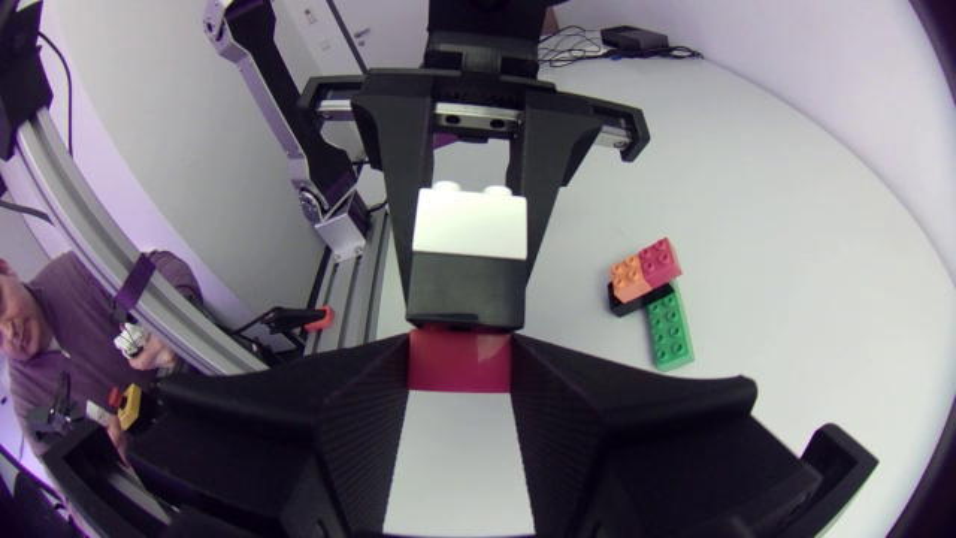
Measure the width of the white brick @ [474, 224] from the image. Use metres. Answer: 0.018 metres.
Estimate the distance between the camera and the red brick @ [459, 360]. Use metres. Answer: 0.100 metres.
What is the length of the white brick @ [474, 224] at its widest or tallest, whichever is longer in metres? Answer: 0.031 metres.
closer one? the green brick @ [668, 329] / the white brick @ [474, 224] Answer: The white brick.
